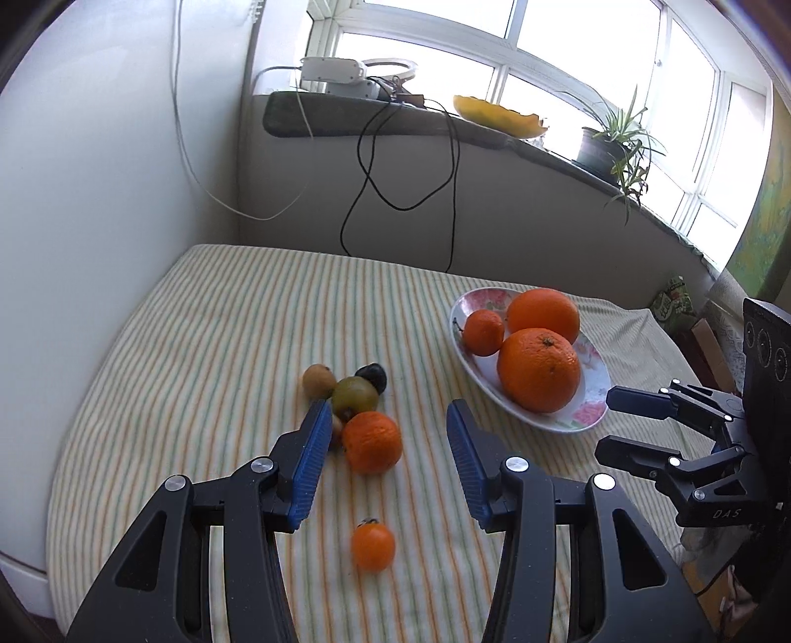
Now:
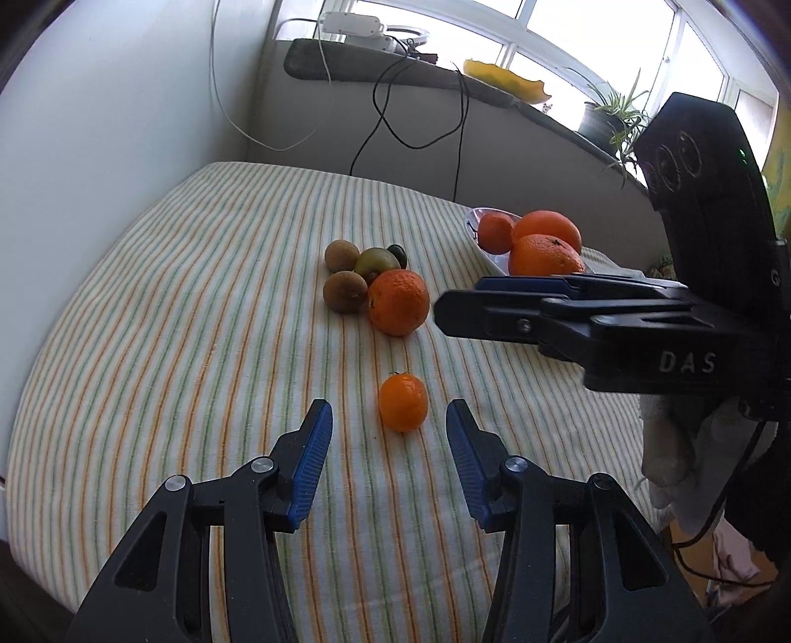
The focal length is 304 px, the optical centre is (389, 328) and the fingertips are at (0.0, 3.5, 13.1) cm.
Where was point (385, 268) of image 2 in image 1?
[359, 406]
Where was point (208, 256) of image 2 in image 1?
[192, 384]
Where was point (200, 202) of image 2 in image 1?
[181, 307]
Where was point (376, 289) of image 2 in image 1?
[348, 439]
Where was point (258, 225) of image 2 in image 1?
[238, 339]
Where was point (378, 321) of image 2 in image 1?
[353, 467]
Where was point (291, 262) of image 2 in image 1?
[270, 390]
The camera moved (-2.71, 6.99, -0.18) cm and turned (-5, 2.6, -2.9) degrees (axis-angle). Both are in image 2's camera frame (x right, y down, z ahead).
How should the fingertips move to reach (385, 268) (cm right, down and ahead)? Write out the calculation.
Same point in image 1: (359, 406)
Lens distortion: small
Corrected for the turn = (359, 406) rotated by (5, -2.6, 2.9) degrees = (342, 377)
Shift in y = 377 - 268 = 109 px
Pixels from centre = 377 - 328 = 49 px
Depth = (focal length × move down - pixels from centre × move ahead) / shift = (304 × 6.99 - 49 × (-0.18)) / 109 = (2124.96 - (-8.82)) / 109 = 2133.78 / 109 = 19.6 cm
Right of the camera = (x - centre x) × depth / focal length = (385 - 389) × 19.6 / 304 = -0.3 cm
Down from the camera = (y - centre y) × depth / focal length = (268 - 328) × 19.6 / 304 = -3.9 cm
From the fingertips = (right, down, depth) - fingertips = (-0.3, -3.9, 19.6) - (0.0, 3.5, 13.1) = (-0.3, -7.4, 6.5) cm
If I closed now, would that point be between the fingertips? no
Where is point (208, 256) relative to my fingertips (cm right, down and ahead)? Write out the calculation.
Same point in image 1: (192, 384)
Lens distortion: too large to triangulate
Depth ≈ 18.8 cm
Right of the camera ≈ -13.2 cm
Down from the camera ≈ -5.2 cm
From the fingertips = (right, down, depth) - fingertips = (-13.2, -5.2, 18.8) - (0.0, 3.5, 13.1) = (-13.2, -8.7, 5.7) cm
If I closed now, would that point be between the fingertips? no
